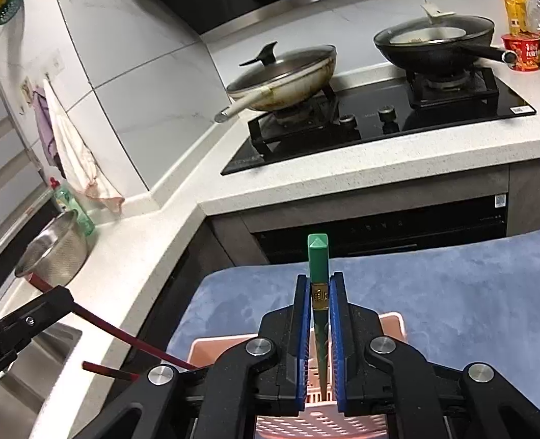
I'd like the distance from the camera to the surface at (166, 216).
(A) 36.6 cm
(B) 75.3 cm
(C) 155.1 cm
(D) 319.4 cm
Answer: B
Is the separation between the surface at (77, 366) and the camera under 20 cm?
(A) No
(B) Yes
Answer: A
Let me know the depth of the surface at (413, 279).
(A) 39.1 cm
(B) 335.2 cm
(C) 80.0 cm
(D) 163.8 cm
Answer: A
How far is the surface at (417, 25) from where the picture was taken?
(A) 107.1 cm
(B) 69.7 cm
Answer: B
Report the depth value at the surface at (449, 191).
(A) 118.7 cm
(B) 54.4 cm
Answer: B
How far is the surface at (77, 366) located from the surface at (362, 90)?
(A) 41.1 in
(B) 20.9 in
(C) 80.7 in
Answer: A
